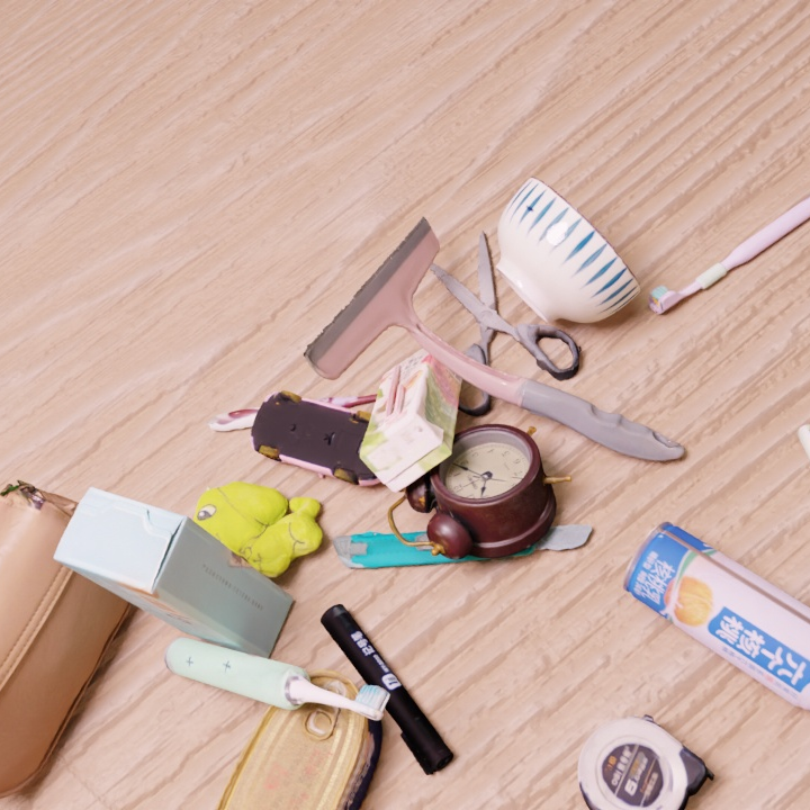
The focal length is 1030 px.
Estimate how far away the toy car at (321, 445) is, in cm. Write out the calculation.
Edges: (252, 444), (377, 480)
Physical size across the line of sight: about 9.8 cm
Size in pixels = sqrt((377 - 252)^2 + (480 - 444)^2) = 130 px
Distance from the camera = focal length * physical size / size in pixels = 1030 * 9.8 / 130 = 77.6 cm
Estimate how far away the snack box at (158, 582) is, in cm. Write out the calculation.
Edges: (73, 513), (282, 628)
Physical size across the line of sight: about 15.5 cm
Size in pixels = sqrt((282 - 73)^2 + (628 - 513)^2) = 239 px
Distance from the camera = focal length * physical size / size in pixels = 1030 * 15.5 / 239 = 66.8 cm
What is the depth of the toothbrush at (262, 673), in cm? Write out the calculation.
Edges: (165, 655), (384, 712)
Physical size across the line of sight: about 14.2 cm
Size in pixels = sqrt((384 - 165)^2 + (712 - 655)^2) = 226 px
Distance from the camera = focal length * physical size / size in pixels = 1030 * 14.2 / 226 = 64.7 cm
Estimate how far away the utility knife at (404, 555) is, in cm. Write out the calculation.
Edges: (335, 552), (587, 542)
Physical size across the line of sight: about 17.5 cm
Size in pixels = sqrt((587 - 335)^2 + (552 - 542)^2) = 252 px
Distance from the camera = focal length * physical size / size in pixels = 1030 * 17.5 / 252 = 71.5 cm
